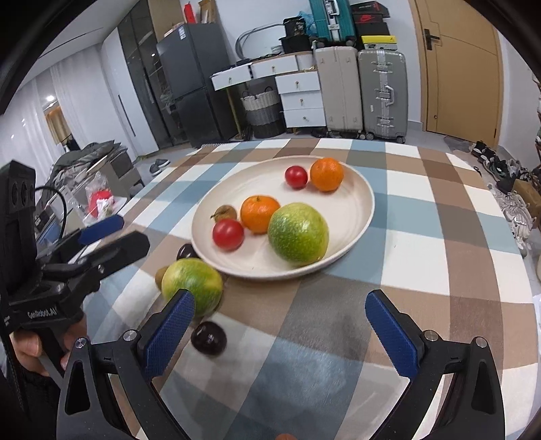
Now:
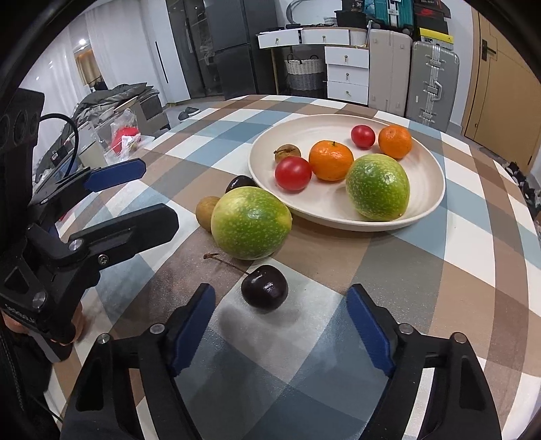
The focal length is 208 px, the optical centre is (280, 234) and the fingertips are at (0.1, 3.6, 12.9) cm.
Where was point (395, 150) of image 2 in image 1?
[327, 184]
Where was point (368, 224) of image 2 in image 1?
[290, 272]
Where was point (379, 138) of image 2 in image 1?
[311, 175]
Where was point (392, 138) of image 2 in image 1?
[321, 173]
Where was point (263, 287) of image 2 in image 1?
[206, 338]
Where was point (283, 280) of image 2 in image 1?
[221, 331]
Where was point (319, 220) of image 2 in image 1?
[245, 277]
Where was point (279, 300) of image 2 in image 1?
[220, 347]
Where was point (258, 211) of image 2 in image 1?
[189, 281]
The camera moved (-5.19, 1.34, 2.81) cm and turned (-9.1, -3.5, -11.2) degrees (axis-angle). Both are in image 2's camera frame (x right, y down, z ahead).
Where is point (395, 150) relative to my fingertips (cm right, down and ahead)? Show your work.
In image 1: (327, 184)
Lens distortion: too large to triangulate
Depth by eye ≈ 21.1 cm
Right of the camera ≈ 14.1 cm
Down from the camera ≈ -10.2 cm
Offset = (right, down, depth) - fingertips = (14.1, -10.2, 21.1) - (0.1, 3.6, 12.9) = (14.0, -13.8, 8.2) cm
Would the fingertips close on that exact spot? no
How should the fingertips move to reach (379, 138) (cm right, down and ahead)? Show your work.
In image 1: (311, 175)
Lens distortion: too large to triangulate
Depth by eye ≈ 22.2 cm
Right of the camera ≈ 12.6 cm
Down from the camera ≈ -12.1 cm
Offset = (right, down, depth) - fingertips = (12.6, -12.1, 22.2) - (0.1, 3.6, 12.9) = (12.5, -15.7, 9.3) cm
Would the fingertips close on that exact spot? no
